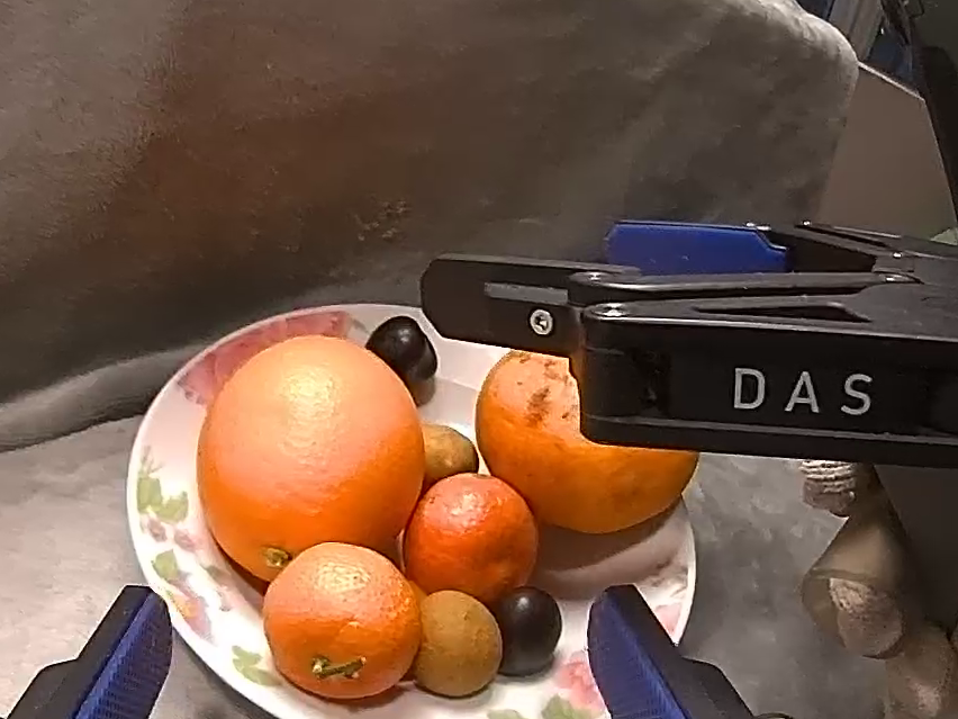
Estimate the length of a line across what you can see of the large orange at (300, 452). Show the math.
Physical size ≈ 6.2 cm
Opposite edges: (196, 480), (419, 421)
Apparent size = √((419 - 196)² + (480 - 421)²) = 231 px
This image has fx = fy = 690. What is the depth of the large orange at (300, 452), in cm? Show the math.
Depth = focal length × physical size / apparent size = 690 × 6.2 / 231 = 18.5 cm
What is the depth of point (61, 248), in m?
0.197
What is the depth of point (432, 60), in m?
0.217
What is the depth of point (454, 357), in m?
0.269
